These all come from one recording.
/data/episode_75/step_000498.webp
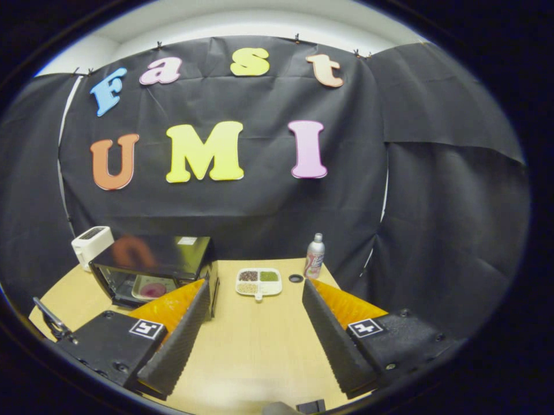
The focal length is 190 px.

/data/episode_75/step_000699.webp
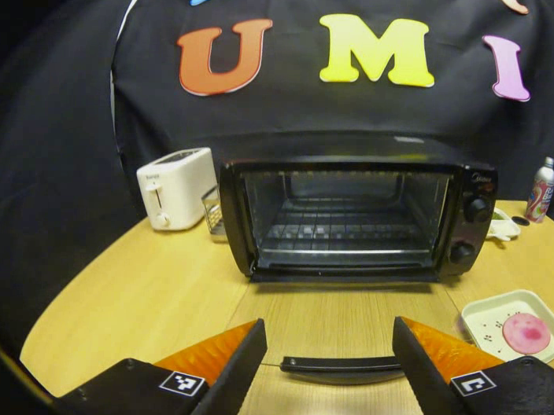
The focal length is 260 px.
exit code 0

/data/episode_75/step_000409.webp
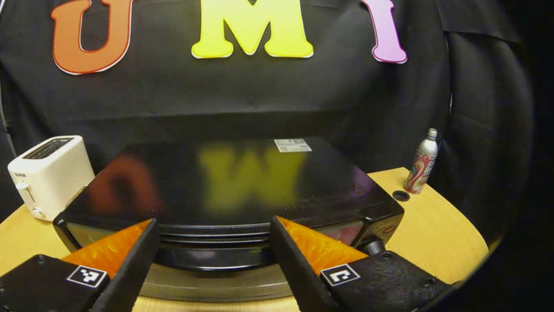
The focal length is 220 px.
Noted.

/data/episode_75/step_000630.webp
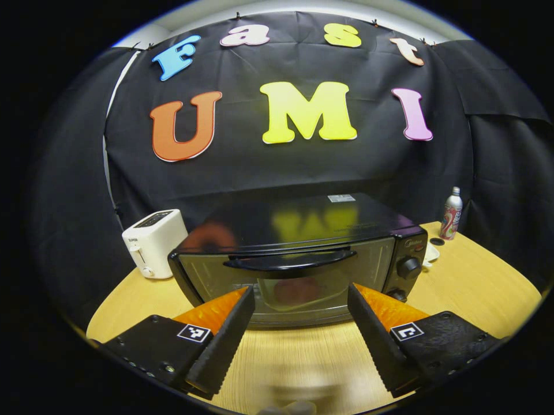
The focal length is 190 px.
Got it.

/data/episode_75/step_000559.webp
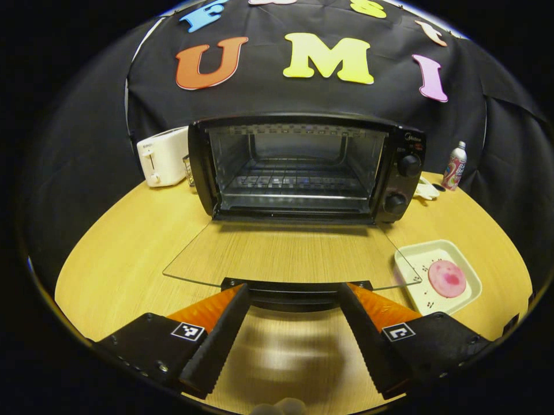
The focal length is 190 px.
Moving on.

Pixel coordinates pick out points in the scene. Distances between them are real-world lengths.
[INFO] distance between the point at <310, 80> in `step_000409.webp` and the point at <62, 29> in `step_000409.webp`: 0.784 meters.
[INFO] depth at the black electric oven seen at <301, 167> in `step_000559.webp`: 0.406 meters.
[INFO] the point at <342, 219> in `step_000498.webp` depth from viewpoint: 0.855 meters.
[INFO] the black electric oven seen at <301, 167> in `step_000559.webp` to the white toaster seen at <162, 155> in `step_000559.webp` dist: 0.358 meters.
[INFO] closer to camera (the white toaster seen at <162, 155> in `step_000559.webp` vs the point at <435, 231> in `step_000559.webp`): The point at <435, 231> in `step_000559.webp`.
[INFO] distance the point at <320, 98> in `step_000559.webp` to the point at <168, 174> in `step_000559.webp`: 0.575 meters.
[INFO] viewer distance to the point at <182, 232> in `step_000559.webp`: 0.309 meters.
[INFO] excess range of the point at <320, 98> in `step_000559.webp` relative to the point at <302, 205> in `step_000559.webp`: 0.254 meters.
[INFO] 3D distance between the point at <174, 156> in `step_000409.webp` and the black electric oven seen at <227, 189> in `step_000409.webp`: 0.104 meters.
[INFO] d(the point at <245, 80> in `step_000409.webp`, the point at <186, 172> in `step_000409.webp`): 0.413 meters.
